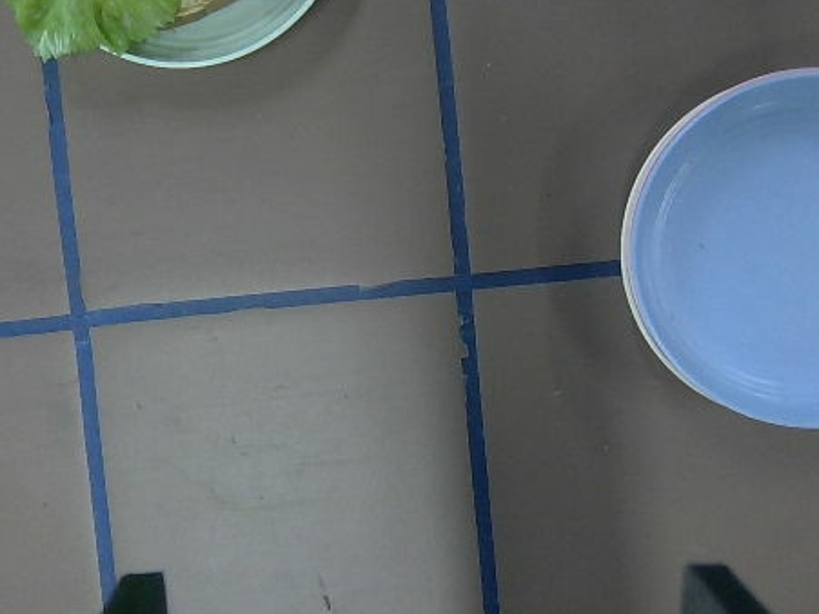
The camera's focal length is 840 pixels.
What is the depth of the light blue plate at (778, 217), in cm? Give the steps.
Physical size ≈ 20.2 cm
Edges: (776, 73), (776, 422)
Size in the image = 422 - 73 = 349 px
Depth = focal length * physical size / size in the image = 840 * 20.2 / 349 = 48.6 cm
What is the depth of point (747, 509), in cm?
52.8
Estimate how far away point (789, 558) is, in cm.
52.9
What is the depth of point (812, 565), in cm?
52.9
